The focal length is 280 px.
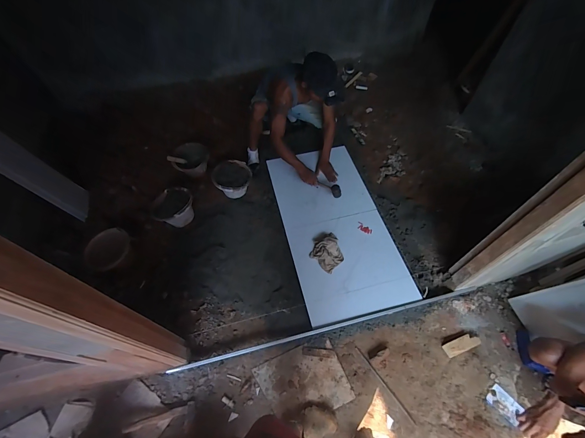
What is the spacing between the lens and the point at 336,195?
168.2 centimetres

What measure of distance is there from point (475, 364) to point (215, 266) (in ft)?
4.485

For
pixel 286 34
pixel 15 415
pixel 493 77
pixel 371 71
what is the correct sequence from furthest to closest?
pixel 371 71 > pixel 286 34 > pixel 493 77 > pixel 15 415

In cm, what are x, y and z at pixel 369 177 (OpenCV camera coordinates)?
(52.3, -28.4, 190.5)

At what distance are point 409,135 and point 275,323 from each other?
167.8 cm

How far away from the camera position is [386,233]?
63.37 inches

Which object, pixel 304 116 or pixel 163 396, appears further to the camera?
pixel 304 116

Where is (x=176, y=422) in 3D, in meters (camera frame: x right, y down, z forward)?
(-0.485, 0.853, 1.175)

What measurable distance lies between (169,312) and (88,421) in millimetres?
504

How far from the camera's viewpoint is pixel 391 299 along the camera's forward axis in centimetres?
144.2

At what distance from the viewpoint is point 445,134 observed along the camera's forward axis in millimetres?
2100

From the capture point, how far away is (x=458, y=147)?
208.1cm

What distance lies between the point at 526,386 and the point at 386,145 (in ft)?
5.225

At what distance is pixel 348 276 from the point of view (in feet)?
4.928

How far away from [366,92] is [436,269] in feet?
5.228

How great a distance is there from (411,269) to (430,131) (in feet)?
3.893

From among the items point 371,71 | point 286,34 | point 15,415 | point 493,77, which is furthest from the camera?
point 371,71

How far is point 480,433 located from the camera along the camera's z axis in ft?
3.668

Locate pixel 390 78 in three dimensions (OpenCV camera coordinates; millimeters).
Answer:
(830, -1196, 2386)

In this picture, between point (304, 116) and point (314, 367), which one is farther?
point (304, 116)

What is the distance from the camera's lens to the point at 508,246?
106.9 cm

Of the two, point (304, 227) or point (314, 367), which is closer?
point (314, 367)

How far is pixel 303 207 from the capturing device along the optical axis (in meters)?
1.683
